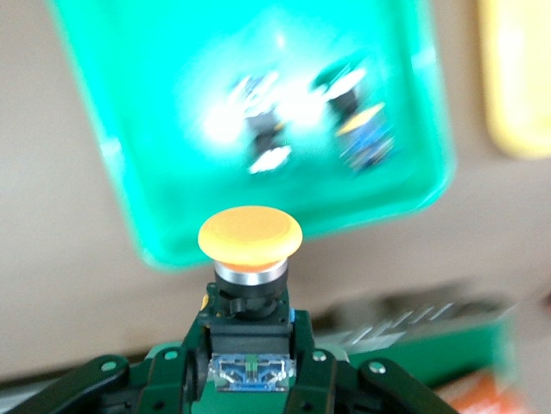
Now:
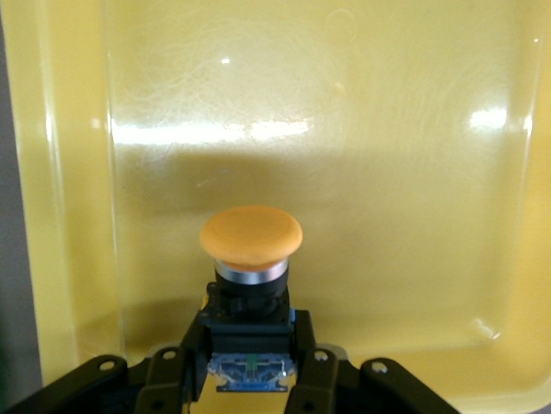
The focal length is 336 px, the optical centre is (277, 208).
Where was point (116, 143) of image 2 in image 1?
out of view
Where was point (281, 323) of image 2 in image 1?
moved
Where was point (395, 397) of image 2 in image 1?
on the gripper
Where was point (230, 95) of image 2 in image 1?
out of view
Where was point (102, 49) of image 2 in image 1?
out of view
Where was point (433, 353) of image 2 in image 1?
out of view
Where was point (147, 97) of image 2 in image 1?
out of view
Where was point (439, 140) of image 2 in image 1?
out of view
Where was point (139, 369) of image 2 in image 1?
on the gripper
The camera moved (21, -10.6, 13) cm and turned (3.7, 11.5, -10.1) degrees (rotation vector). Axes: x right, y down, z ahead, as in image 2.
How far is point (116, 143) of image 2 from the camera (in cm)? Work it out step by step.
Same point in image 1: out of view, so can't triangulate
Depth by eye ≈ 15.3 cm
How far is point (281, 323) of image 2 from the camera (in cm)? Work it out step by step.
Same point in image 1: it moved, so can't triangulate
Depth by eye ≈ 13.0 cm
